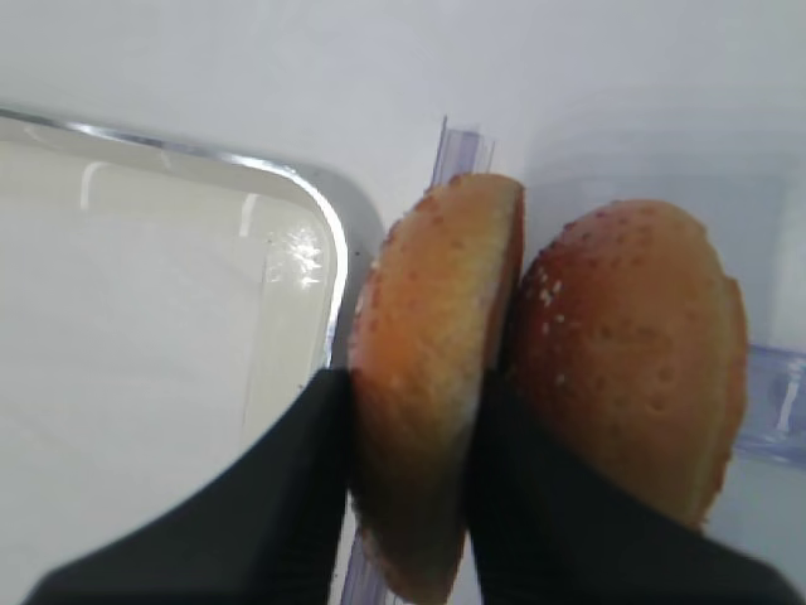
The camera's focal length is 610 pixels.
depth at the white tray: 21.1 centimetres
